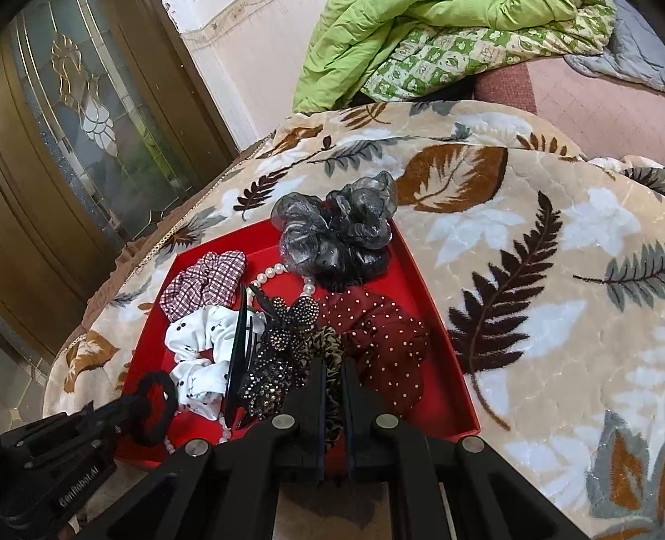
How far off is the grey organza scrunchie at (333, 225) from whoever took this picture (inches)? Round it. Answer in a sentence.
Looking through the camera, the grey organza scrunchie at (333, 225) is about 8 in away.

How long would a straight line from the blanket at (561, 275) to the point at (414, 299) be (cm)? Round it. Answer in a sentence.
Between the blanket at (561, 275) and the point at (414, 299), the distance is 13 cm.

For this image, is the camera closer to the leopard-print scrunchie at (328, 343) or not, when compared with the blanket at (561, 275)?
Yes.

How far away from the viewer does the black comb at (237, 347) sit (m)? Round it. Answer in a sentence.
The black comb at (237, 347) has a depth from the camera of 0.15 m.

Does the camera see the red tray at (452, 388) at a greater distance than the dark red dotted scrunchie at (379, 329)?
No.

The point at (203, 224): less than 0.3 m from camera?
No.

